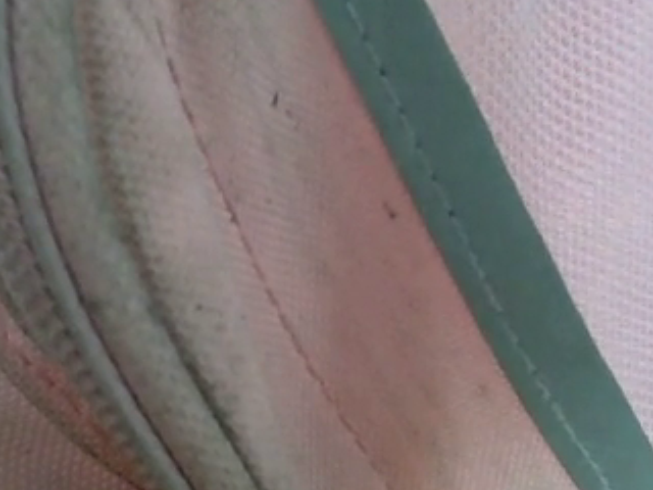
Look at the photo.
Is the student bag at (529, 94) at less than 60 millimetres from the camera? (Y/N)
N
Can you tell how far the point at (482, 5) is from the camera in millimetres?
around 104 millimetres
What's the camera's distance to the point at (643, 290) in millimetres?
around 133 millimetres
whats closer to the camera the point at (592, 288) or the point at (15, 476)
the point at (15, 476)
